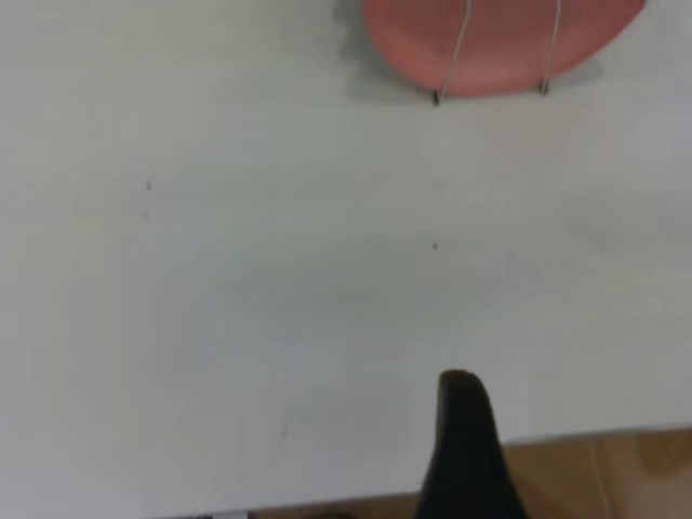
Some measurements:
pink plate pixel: x=503, y=44
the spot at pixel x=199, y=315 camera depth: 39.2 cm
